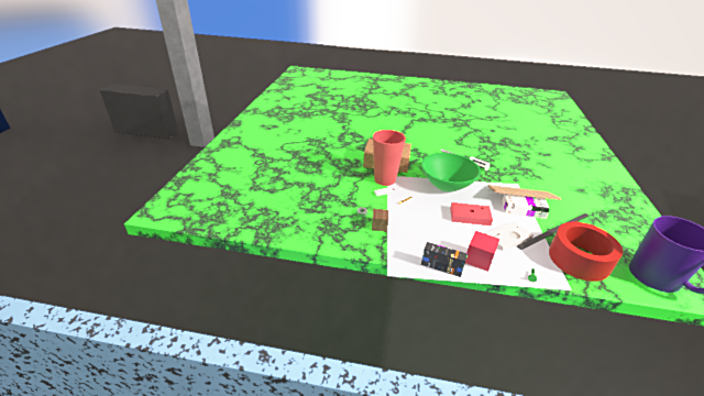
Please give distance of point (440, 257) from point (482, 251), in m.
0.073
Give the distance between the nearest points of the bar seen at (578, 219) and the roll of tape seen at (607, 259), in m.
0.017
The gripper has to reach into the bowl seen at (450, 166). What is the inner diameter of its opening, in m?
0.124
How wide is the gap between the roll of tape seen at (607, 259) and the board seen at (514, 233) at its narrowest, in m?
0.034
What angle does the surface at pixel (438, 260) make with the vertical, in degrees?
0
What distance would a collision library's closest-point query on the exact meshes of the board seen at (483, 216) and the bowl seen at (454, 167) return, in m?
0.034
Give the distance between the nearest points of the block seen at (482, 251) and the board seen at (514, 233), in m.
0.025
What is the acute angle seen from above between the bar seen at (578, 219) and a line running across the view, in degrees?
31
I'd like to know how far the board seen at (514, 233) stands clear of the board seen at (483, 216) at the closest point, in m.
0.016
